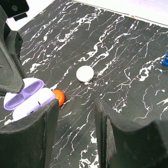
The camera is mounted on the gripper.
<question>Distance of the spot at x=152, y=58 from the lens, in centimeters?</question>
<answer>Maybe 37.4 centimeters.</answer>
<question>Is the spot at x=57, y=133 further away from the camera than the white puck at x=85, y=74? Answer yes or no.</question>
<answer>no</answer>
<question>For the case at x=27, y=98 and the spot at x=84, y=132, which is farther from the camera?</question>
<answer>The spot at x=84, y=132, I'd say.</answer>
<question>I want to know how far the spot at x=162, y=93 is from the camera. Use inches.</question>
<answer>12.5 inches, roughly.</answer>
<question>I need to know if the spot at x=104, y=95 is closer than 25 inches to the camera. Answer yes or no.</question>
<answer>yes</answer>
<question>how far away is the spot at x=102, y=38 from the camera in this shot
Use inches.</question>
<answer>Somewhere near 18.2 inches.</answer>
